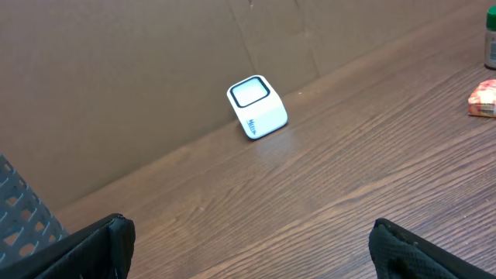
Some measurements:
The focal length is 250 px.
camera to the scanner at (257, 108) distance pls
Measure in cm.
47.7
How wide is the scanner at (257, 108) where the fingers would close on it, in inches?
3.6
